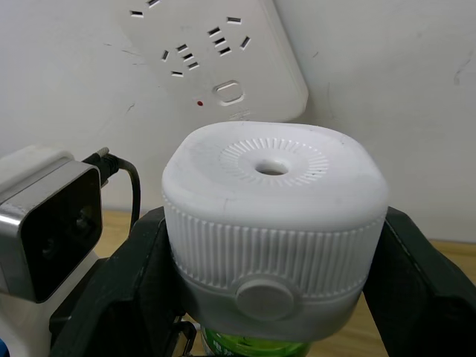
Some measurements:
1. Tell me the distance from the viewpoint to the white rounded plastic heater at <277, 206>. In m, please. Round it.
About 0.06 m.
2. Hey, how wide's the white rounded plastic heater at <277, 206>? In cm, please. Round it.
5 cm
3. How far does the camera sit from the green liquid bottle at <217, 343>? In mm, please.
82 mm from the camera.
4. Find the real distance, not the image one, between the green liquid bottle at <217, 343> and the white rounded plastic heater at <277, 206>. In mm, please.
About 49 mm apart.
